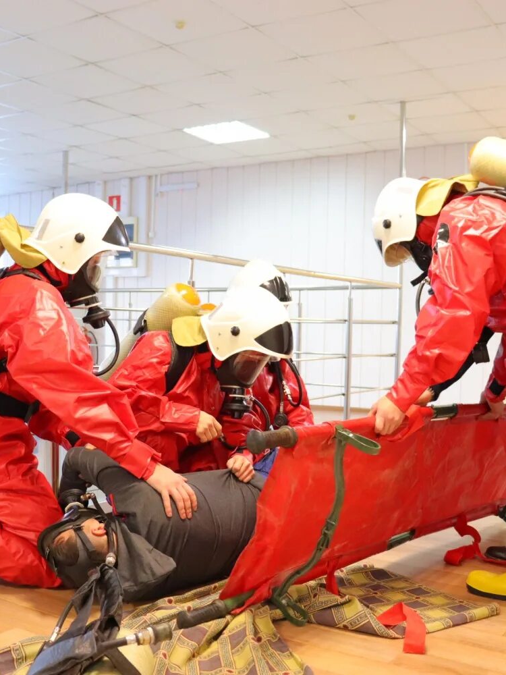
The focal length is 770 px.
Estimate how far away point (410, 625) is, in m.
1.866
